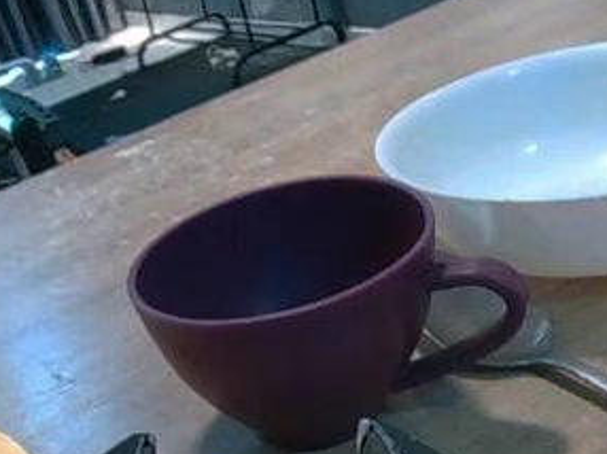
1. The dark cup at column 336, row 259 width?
3.3 inches
